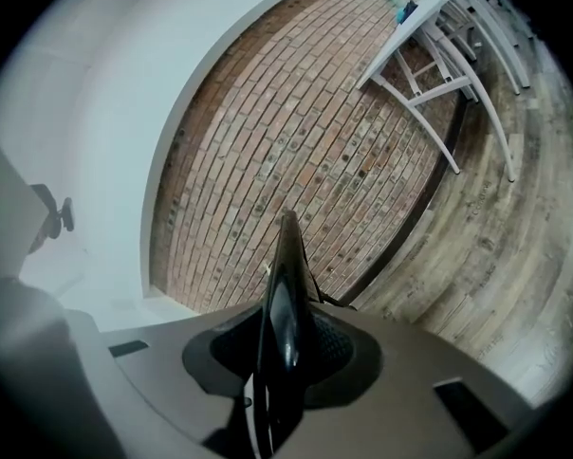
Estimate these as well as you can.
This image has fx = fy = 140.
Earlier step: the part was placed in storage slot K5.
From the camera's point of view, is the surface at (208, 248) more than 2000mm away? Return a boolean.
False
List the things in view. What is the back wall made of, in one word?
Brick
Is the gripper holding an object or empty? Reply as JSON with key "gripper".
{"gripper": "empty"}
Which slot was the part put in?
Slot K5
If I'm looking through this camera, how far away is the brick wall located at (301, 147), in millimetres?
592mm
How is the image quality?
The image is somewhat soft, with strong wide-angle distortion and dark corners.
